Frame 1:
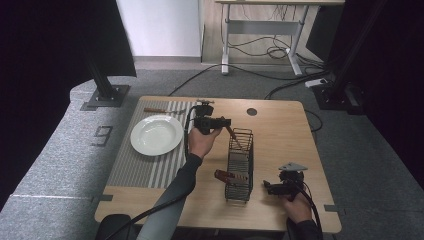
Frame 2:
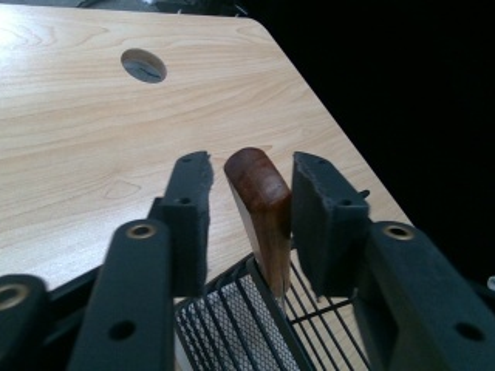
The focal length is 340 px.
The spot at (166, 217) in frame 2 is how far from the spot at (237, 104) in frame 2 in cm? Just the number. 33.5
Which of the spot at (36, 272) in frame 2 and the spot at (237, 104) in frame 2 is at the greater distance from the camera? spot at (237, 104) in frame 2
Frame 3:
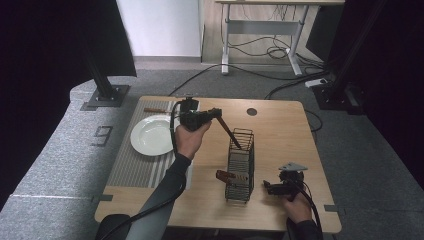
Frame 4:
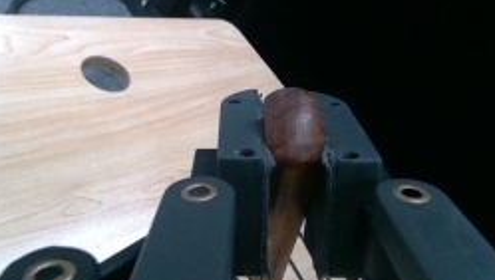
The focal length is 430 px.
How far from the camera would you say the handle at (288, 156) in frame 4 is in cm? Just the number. 8.8
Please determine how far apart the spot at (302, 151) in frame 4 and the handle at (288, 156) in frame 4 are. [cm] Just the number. 0.3
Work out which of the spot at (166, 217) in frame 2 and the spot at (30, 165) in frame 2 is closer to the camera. spot at (166, 217) in frame 2
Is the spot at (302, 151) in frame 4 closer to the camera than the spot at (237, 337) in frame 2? yes
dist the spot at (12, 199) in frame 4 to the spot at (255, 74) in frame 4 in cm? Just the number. 35.3
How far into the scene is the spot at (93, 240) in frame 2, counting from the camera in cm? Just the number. 23.4
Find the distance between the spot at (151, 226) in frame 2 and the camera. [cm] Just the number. 7.6
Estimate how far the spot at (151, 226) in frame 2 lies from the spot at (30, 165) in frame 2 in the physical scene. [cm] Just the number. 21.4
